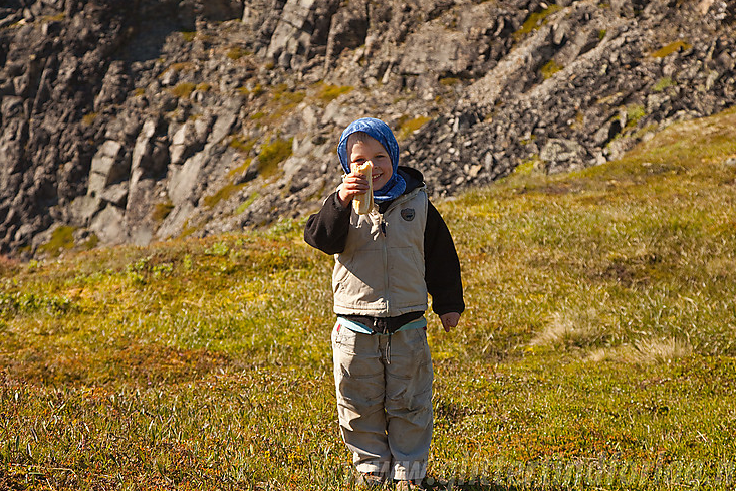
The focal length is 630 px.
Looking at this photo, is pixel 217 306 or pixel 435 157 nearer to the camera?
pixel 217 306

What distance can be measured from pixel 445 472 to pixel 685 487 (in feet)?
6.44

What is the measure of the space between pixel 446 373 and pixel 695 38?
48406 mm

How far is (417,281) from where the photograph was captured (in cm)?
473

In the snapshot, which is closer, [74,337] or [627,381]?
[627,381]

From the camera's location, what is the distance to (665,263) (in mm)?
13772

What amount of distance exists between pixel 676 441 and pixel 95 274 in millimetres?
13063

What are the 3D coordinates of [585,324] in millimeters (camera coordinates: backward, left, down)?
(-10552, -3641, 1327)

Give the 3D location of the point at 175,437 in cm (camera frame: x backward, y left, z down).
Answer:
(-544, 168, 167)

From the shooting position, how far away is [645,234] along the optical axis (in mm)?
15468

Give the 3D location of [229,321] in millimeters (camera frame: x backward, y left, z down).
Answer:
(-11622, 2572, 1417)

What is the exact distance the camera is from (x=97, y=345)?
10295mm

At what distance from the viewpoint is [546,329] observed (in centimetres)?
1070

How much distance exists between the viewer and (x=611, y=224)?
54.7ft

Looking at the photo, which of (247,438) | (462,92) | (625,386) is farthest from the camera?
(462,92)

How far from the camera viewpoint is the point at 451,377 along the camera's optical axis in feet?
28.7

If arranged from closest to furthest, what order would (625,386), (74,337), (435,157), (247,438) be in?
(247,438) → (625,386) → (74,337) → (435,157)

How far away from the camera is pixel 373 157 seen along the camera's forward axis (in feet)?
15.4

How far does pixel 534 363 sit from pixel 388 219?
18.4 feet

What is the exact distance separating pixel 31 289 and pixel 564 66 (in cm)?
5236

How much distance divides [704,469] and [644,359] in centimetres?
368

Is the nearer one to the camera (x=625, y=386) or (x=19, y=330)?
(x=625, y=386)

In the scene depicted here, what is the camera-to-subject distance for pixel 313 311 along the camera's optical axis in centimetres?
1205
